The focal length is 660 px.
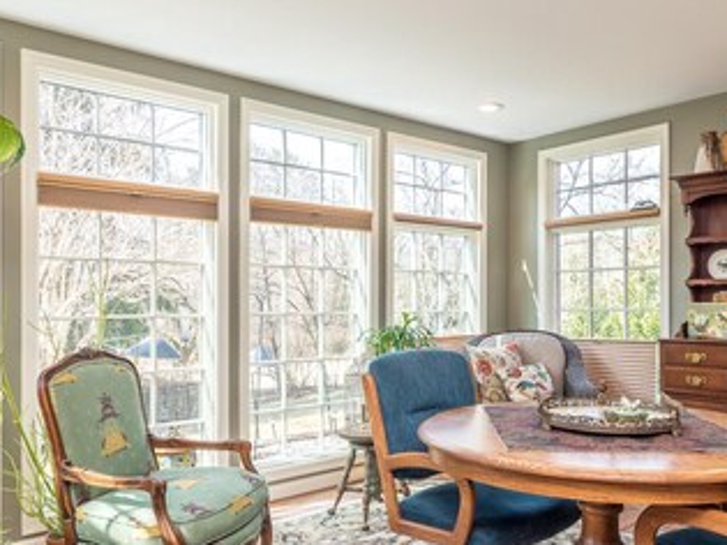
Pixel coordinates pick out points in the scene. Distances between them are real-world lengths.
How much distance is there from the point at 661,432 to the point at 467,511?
25.9 inches

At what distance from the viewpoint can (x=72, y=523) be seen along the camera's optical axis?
7.67 ft

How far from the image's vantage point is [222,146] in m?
3.87

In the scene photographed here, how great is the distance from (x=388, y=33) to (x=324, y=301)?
1.80m

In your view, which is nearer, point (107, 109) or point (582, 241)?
point (107, 109)

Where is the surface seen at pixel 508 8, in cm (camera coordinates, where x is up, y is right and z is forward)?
(118, 66, 300)

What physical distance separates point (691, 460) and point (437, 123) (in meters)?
3.66

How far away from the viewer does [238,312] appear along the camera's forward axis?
3896mm

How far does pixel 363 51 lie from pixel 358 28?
0.29 m

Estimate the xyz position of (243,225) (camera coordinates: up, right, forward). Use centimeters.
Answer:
(27, -70, 392)

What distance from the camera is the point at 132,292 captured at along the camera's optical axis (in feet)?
11.8

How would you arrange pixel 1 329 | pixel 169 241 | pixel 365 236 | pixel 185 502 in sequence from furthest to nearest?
pixel 365 236 > pixel 169 241 > pixel 1 329 > pixel 185 502

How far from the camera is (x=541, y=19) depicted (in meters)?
3.12

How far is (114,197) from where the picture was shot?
11.3ft

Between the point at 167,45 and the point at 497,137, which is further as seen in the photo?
the point at 497,137

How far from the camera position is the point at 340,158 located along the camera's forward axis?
14.9 feet

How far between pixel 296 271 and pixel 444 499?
2.21 meters

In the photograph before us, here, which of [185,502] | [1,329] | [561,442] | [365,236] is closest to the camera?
[561,442]

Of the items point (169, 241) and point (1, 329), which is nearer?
point (1, 329)

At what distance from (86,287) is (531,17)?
2572 millimetres

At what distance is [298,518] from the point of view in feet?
11.9

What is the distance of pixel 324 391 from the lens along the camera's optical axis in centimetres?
437

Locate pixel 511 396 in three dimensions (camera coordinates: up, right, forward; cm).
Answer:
(-79, 94, 410)
